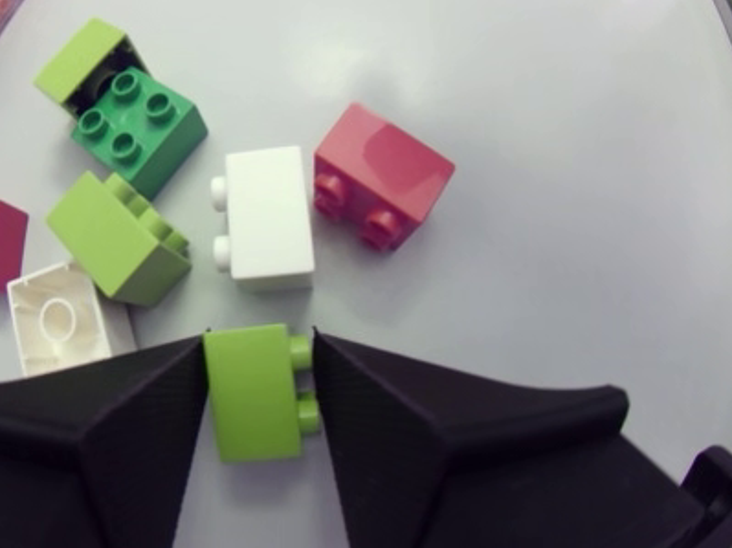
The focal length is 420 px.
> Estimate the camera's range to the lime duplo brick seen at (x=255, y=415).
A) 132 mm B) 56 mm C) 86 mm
C
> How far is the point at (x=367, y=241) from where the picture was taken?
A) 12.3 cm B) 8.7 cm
A
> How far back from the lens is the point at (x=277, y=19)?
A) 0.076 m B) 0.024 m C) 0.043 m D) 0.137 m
D
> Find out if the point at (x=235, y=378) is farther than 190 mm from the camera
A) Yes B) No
B
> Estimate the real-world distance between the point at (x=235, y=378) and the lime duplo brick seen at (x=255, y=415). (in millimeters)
9 mm
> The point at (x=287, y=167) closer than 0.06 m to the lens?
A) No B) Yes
A
